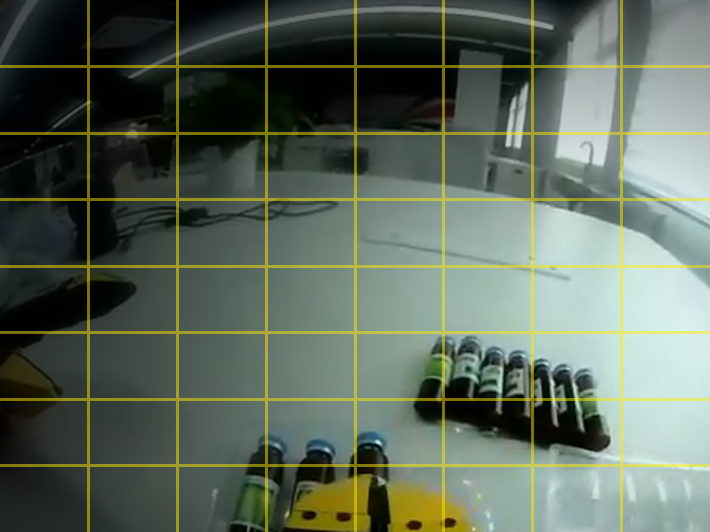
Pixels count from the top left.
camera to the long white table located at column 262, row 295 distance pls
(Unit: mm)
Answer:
~319 mm
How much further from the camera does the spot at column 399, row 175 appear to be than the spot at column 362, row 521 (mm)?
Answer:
~1175 mm
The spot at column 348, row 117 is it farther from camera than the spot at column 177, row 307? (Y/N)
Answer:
Y
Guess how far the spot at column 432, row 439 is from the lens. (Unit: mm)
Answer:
~162 mm
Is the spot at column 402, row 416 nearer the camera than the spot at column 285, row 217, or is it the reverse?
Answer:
the spot at column 402, row 416
